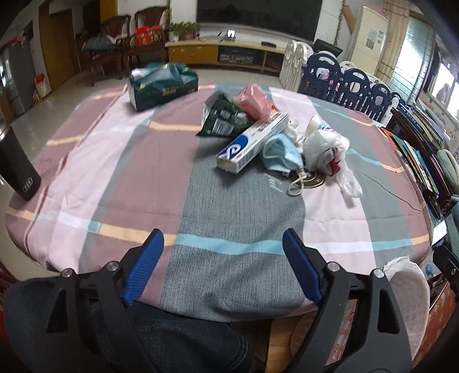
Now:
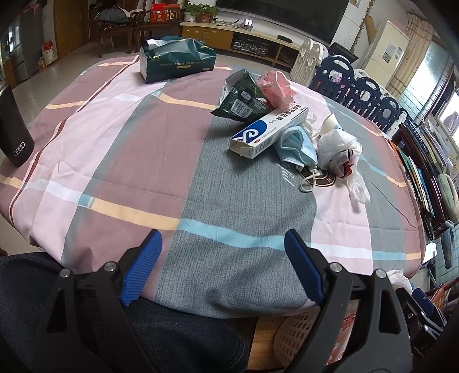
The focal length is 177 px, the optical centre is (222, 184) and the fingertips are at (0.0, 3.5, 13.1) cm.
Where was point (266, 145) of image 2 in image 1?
[249, 158]
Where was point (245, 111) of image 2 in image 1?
[227, 129]
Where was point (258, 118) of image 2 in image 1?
[240, 133]
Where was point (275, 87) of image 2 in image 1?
[252, 101]
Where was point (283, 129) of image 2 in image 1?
[263, 140]
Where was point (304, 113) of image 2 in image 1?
[284, 121]
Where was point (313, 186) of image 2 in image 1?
[301, 189]
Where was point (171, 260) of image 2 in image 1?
[171, 270]
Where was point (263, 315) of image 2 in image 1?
[270, 317]
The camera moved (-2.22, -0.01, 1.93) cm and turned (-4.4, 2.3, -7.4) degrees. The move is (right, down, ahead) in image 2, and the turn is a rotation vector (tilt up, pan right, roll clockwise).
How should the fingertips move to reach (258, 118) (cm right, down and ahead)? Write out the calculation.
Match in image 1: (240, 133)
Lens distortion: too large to triangulate
Estimated depth ≈ 23.9 cm
Right of the camera ≈ 5.2 cm
Down from the camera ≈ -9.5 cm
From the fingertips = (right, down, depth) − fingertips = (5.2, -9.5, 23.9) − (0.0, 3.5, 13.1) = (5.2, -13.0, 10.8) cm
Between the fingers? no
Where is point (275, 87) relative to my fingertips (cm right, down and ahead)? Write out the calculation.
Match in image 1: (252, 101)
Lens distortion: too large to triangulate
Estimated depth ≈ 21.3 cm
Right of the camera ≈ 7.4 cm
Down from the camera ≈ -13.6 cm
From the fingertips = (right, down, depth) − fingertips = (7.4, -13.6, 21.3) − (0.0, 3.5, 13.1) = (7.4, -17.1, 8.2) cm
Between the fingers? no
